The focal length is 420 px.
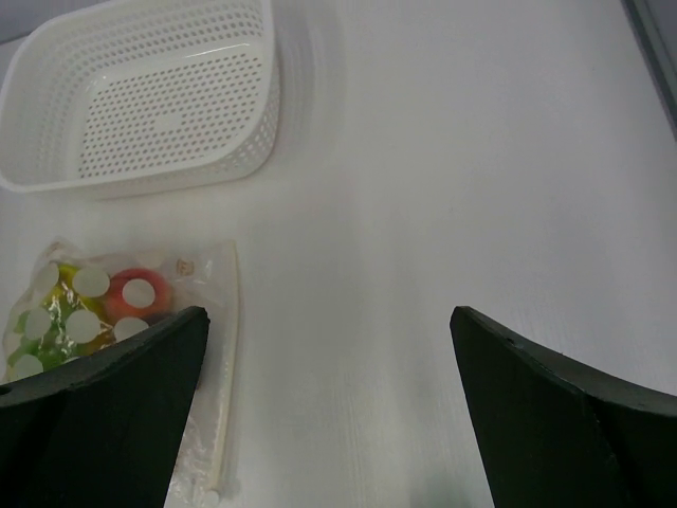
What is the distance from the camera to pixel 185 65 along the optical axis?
0.543 meters

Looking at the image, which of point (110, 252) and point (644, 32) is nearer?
point (644, 32)

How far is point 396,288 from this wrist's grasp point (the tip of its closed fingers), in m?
0.259

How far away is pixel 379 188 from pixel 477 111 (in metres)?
0.129

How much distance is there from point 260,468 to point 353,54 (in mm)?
459

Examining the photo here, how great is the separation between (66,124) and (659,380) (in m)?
0.723

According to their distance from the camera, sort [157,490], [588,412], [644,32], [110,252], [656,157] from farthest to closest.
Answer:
[110,252], [644,32], [656,157], [157,490], [588,412]

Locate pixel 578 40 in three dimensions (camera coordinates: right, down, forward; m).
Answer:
(0.244, -0.221, 0.417)

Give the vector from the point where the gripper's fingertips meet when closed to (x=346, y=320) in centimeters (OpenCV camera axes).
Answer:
(1.2, 4.1, 25.7)

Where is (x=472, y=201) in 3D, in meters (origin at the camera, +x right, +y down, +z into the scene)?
(0.131, -0.055, 0.404)

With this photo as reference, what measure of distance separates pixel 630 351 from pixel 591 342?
0.096 feet

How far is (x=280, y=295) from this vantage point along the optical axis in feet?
1.412

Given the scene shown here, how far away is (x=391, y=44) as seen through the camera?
18.64 inches

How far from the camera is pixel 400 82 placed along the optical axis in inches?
18.06

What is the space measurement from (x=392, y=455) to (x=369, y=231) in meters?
0.211

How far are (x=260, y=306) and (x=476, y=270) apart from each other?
0.219 m

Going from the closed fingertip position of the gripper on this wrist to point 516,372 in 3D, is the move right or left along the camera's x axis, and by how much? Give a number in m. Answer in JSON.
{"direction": "right", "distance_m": 0.046}

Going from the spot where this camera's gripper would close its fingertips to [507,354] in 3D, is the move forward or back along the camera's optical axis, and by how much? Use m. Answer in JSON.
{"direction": "back", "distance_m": 0.046}

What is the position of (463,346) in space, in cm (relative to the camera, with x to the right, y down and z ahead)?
(4.2, 3.0, 13.8)

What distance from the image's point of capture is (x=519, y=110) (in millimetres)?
415

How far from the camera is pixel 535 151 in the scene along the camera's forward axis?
0.400 metres

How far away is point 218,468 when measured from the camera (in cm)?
40.6

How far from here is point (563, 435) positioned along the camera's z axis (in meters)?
0.078

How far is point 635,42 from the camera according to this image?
1.319ft

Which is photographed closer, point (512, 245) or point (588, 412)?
point (588, 412)

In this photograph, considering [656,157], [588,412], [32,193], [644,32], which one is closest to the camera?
[588,412]
